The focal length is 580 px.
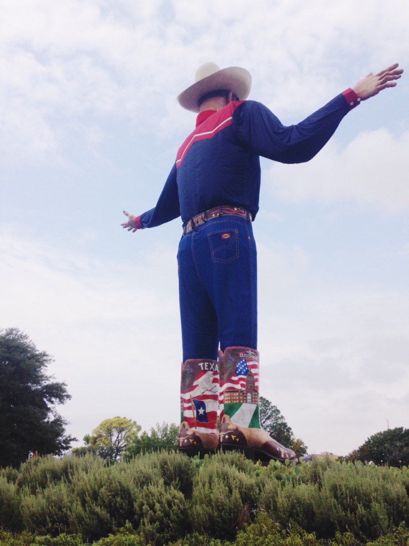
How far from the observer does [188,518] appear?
4.61 metres

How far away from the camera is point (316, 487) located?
461 cm

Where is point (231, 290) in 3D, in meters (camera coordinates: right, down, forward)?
(0.30, 0.19, 6.48)

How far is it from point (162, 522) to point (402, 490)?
1899 mm

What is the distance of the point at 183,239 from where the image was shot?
717cm

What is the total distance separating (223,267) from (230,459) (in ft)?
6.89

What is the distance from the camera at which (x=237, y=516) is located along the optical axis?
446 centimetres

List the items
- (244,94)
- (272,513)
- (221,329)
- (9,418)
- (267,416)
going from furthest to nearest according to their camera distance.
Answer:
(9,418) > (267,416) > (244,94) > (221,329) > (272,513)

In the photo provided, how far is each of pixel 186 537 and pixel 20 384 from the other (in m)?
20.4

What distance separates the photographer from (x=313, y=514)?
430 cm

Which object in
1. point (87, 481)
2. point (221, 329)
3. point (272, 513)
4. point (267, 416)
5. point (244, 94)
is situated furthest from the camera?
point (267, 416)

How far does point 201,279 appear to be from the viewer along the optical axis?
271 inches

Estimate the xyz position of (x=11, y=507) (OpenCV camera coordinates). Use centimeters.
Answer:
(-187, 227, 557)

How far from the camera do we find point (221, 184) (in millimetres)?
6762

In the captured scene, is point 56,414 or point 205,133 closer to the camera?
point 205,133

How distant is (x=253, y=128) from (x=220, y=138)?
457 millimetres

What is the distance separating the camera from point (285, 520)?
4.28 meters

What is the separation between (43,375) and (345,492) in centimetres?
2185

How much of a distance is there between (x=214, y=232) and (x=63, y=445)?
20607mm

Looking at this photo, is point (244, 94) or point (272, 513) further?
point (244, 94)

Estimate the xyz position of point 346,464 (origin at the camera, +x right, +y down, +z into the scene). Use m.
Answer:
(1.33, 1.79, 5.38)

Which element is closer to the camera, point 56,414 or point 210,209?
point 210,209

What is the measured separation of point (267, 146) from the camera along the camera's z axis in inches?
259
